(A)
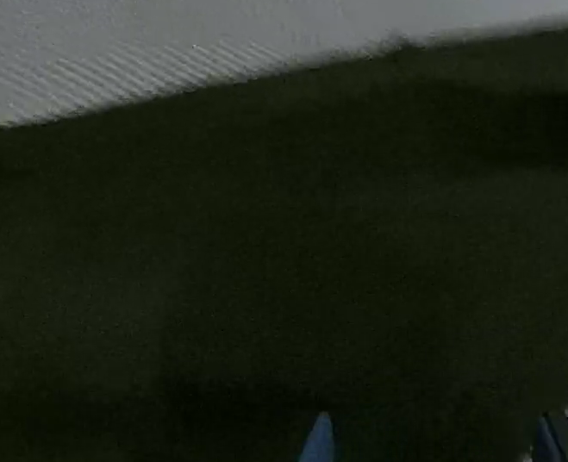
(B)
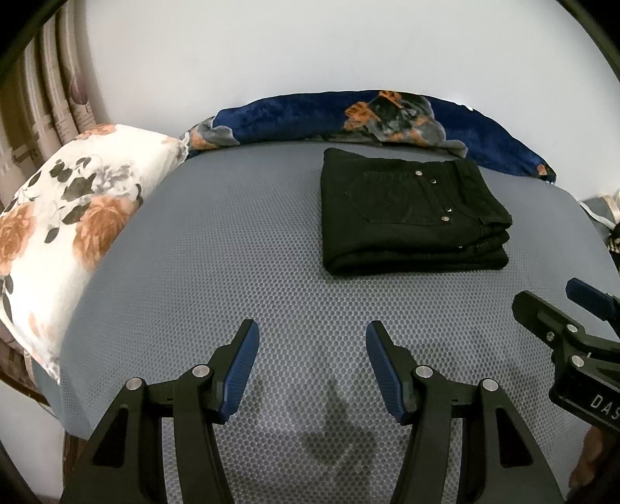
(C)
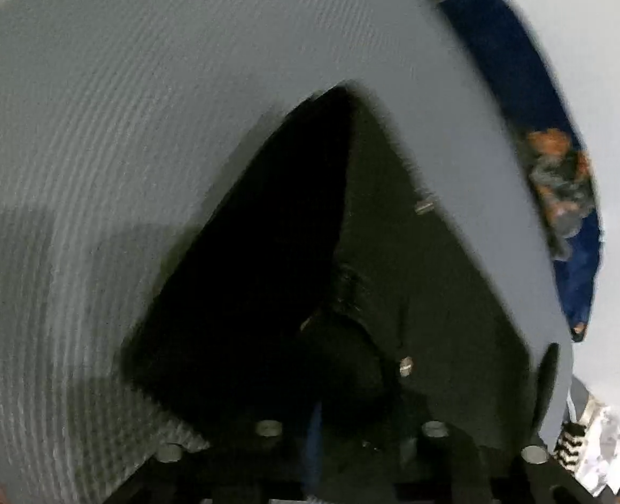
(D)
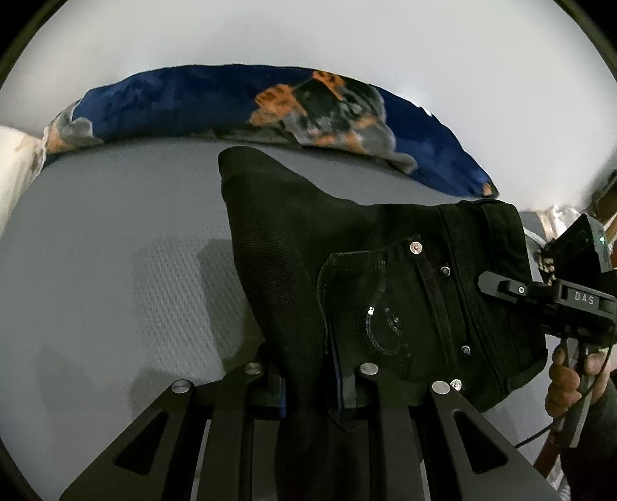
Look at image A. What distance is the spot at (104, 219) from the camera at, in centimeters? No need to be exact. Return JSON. {"answer_cm": 21}
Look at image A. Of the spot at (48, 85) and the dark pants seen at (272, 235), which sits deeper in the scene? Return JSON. {"answer": "spot at (48, 85)"}
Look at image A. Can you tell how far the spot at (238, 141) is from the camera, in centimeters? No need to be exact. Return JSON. {"answer_cm": 24}
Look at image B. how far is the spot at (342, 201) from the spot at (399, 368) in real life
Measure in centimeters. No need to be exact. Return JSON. {"answer_cm": 25}
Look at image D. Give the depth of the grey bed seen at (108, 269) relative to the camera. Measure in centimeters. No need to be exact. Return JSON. {"answer_cm": 16}
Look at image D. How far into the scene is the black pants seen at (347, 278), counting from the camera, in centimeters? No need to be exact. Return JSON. {"answer_cm": 14}
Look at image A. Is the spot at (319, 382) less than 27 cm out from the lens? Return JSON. {"answer": true}
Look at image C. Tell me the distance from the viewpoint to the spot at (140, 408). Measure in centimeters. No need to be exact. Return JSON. {"answer_cm": 13}
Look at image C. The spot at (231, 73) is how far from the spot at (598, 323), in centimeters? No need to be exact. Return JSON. {"answer_cm": 103}
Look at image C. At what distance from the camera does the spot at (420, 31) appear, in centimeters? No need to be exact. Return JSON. {"answer_cm": 32}
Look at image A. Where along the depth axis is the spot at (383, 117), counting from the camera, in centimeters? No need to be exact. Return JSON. {"answer_cm": 26}
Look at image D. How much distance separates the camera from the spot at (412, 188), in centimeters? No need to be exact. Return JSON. {"answer_cm": 38}
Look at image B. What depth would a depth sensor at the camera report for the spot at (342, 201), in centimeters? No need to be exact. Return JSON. {"answer_cm": 30}
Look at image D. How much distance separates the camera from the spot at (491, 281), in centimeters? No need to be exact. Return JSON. {"answer_cm": 14}
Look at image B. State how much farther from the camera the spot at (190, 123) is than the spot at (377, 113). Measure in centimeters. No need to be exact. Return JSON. {"answer_cm": 14}
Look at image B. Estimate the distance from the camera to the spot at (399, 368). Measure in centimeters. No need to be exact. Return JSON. {"answer_cm": 8}
